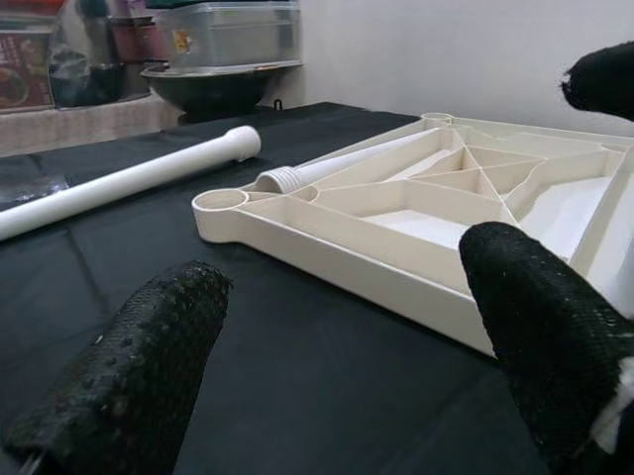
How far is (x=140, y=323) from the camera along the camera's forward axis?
0.07 meters

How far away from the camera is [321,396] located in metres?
0.23

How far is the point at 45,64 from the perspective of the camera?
1017mm

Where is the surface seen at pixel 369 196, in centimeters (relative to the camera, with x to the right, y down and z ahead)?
(5.3, -3.9, 42.1)

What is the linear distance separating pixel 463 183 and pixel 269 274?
0.25m

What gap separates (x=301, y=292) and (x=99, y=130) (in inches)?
41.50

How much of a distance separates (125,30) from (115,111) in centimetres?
24.3

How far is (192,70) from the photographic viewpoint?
0.97 metres

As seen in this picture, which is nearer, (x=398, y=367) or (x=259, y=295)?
(x=398, y=367)

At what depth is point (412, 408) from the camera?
21.7 centimetres

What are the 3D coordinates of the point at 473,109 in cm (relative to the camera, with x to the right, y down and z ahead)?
(28.8, -23.2, 74.3)

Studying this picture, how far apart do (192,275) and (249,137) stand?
0.54m

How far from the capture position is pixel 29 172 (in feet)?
1.88

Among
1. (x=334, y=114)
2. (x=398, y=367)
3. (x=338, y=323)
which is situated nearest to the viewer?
(x=398, y=367)

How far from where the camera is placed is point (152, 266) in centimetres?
35.1

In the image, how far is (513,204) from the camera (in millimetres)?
395

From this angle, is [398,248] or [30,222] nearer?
[398,248]

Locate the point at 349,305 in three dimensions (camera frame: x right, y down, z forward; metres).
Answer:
(0.023, 0.054, 0.300)

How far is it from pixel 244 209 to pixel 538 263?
32.5 centimetres

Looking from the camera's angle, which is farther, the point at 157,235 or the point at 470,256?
the point at 157,235

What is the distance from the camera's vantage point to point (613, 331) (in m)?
0.06

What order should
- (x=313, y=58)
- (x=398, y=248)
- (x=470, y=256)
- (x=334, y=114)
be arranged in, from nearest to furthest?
(x=470, y=256) → (x=398, y=248) → (x=334, y=114) → (x=313, y=58)

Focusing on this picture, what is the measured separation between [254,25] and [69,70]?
0.52m
